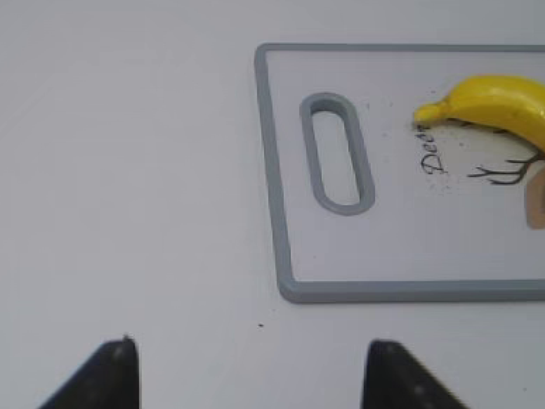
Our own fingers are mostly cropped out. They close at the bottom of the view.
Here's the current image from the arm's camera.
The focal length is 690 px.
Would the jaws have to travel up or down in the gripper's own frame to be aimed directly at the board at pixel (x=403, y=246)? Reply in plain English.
Shift down.
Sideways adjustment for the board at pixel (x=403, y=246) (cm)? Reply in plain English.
I'd say 9.6 cm to the right.
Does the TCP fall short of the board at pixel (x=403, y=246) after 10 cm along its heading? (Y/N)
Y
